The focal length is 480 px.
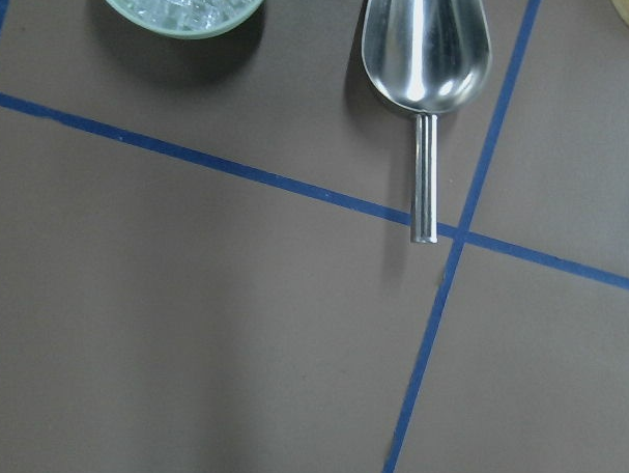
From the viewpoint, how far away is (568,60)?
401mm

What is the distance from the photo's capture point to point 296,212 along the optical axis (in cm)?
39.2

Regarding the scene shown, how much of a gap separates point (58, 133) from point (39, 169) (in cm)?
3.2

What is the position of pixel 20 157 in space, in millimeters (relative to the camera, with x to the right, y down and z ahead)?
(-229, -62, 374)

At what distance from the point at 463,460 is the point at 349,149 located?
0.932 ft

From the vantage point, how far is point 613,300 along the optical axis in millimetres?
416

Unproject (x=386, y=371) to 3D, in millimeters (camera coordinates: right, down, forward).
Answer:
(61, 115, 405)

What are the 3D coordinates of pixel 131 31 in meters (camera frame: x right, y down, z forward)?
(-0.143, -0.160, 0.374)

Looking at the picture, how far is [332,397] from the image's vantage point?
1.322 ft

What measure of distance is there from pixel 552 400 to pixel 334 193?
26.4cm

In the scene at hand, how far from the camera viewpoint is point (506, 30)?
1.298 ft

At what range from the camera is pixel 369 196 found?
15.57 inches

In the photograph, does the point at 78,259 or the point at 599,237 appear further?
the point at 599,237

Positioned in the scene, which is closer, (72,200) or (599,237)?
(72,200)

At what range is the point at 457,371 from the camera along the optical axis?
41.0cm

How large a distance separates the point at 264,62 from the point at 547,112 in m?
0.239

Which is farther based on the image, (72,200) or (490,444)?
(490,444)

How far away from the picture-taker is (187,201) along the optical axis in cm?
38.5

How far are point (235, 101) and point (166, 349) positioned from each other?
20.8 cm

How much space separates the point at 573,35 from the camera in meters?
0.400

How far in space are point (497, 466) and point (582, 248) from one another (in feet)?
0.667
